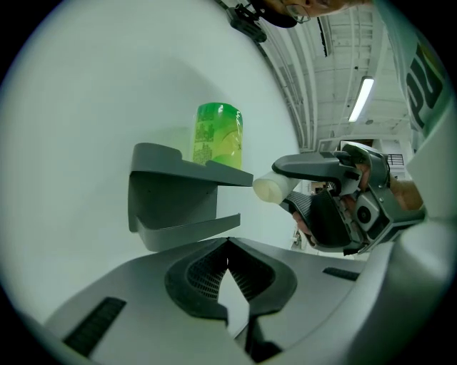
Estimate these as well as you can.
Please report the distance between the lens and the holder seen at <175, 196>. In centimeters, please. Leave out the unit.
16.6
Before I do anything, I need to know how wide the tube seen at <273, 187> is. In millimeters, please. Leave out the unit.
48
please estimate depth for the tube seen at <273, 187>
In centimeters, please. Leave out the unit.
12.0
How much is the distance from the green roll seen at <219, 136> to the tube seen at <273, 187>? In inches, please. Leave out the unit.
3.7
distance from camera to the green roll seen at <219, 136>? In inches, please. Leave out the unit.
5.3
